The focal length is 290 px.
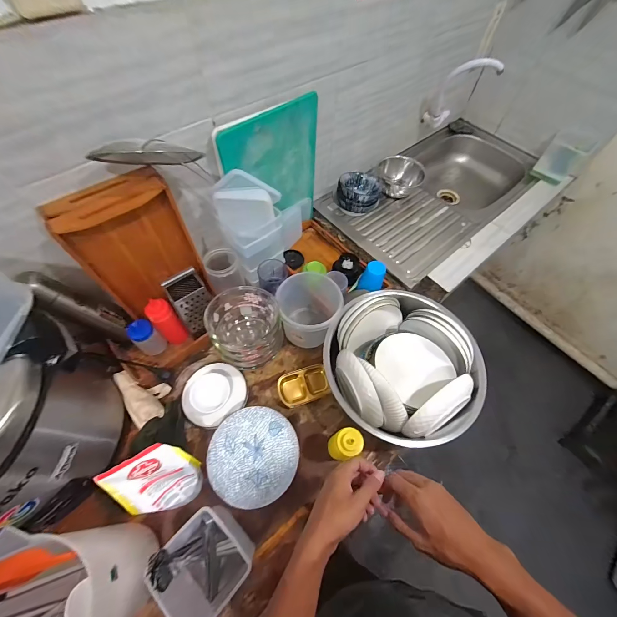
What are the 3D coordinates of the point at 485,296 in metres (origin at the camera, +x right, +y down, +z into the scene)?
(1.077, -0.071, 1.745)

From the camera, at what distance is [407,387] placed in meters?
0.662

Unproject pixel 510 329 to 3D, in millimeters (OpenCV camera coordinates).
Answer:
(1221, 128, 1733)

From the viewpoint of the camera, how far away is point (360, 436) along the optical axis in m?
0.590

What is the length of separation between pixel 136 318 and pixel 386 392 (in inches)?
26.11

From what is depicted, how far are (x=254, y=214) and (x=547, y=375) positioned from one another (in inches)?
75.66

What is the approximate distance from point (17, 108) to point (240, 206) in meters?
0.393

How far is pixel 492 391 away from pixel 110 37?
1903 millimetres

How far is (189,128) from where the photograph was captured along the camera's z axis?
2.065 feet

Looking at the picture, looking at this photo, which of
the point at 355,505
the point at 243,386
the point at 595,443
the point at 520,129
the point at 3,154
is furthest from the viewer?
the point at 595,443

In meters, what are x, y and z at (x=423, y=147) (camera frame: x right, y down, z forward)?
(0.544, -0.759, 1.355)

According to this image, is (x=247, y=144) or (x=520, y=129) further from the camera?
(x=520, y=129)

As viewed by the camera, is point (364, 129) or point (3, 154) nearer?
point (3, 154)

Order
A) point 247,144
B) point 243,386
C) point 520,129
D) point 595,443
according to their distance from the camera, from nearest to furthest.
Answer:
point 247,144
point 243,386
point 520,129
point 595,443

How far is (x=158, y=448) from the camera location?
532 mm

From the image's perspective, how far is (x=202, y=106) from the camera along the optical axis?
60.9 cm

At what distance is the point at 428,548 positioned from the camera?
15.35 inches

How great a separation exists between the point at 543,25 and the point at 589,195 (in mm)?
644

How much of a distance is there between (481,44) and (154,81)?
120.3 centimetres

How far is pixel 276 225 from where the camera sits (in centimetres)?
76.6

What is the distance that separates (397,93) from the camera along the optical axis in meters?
1.038

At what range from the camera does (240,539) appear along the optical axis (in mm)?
593

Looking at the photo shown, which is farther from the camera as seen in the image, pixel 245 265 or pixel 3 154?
pixel 245 265
